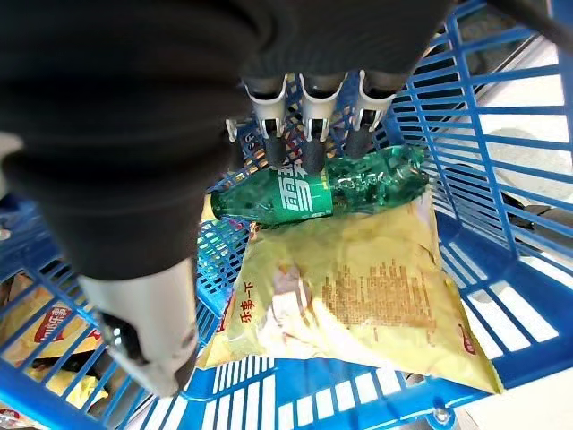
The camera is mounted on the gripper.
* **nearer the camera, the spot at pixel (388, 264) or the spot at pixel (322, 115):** The spot at pixel (322, 115)
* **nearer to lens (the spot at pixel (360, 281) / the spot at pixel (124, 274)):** The spot at pixel (124, 274)
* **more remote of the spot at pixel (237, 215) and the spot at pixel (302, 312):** The spot at pixel (237, 215)
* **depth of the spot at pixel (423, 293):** 183 millimetres
